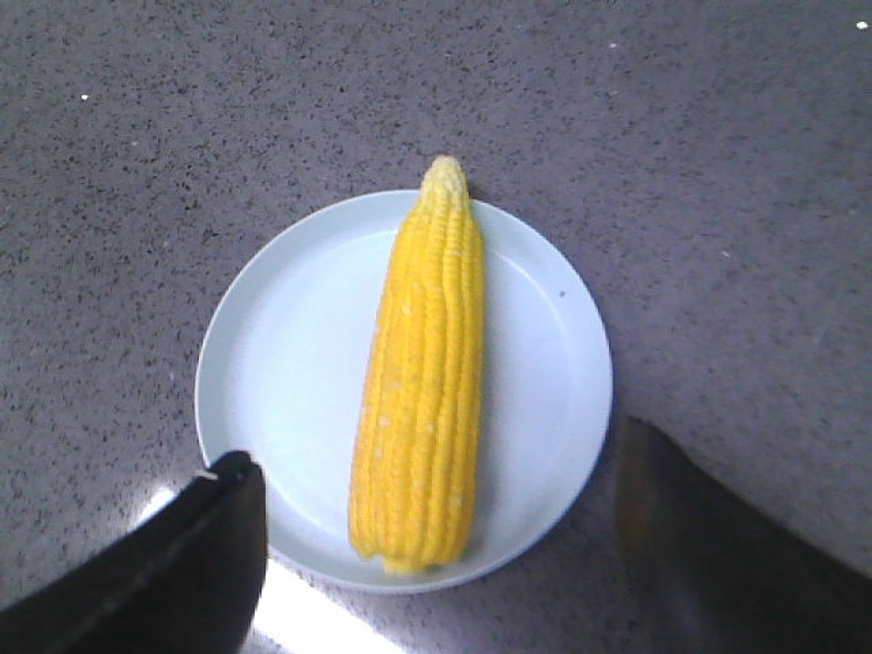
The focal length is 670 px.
My fingers vs the corn at [416, 446]: how far apart, left to right in inches? Answer: 0.4 left
Can you confirm the plate at [286, 344] lies to the right of the end effector? Answer: no
How much distance separates the camera from the plate at [286, 344] in inches? Just the number. Answer: 12.8
The corn at [416, 446] — depth in inches? Just the number. Answer: 10.2
